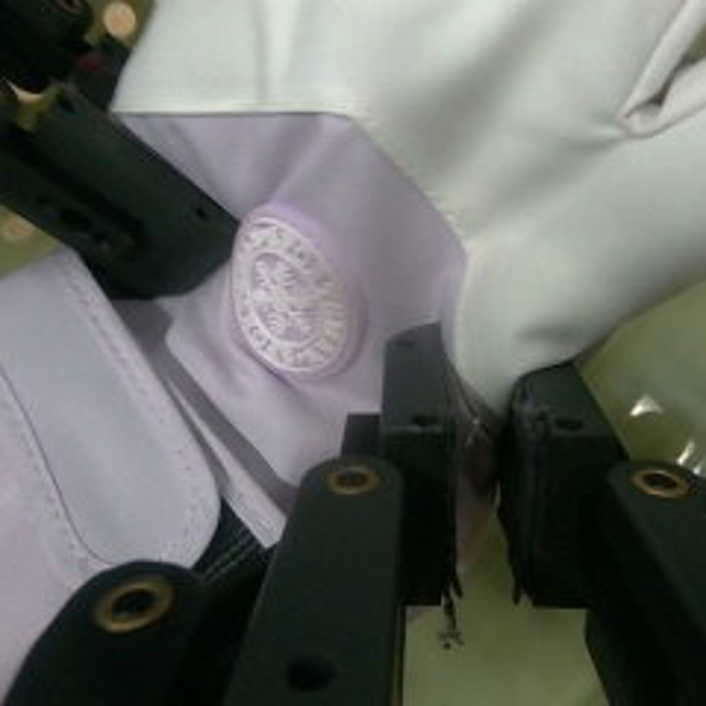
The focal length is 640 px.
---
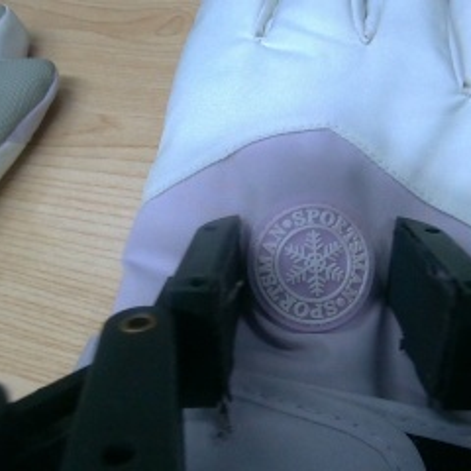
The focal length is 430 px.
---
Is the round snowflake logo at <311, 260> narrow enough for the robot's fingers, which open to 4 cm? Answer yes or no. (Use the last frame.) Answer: yes
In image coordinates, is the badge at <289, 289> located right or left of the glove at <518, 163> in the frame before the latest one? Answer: left
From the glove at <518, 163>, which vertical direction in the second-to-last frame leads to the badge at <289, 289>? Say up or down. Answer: down
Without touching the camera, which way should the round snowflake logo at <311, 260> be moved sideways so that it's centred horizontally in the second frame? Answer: left
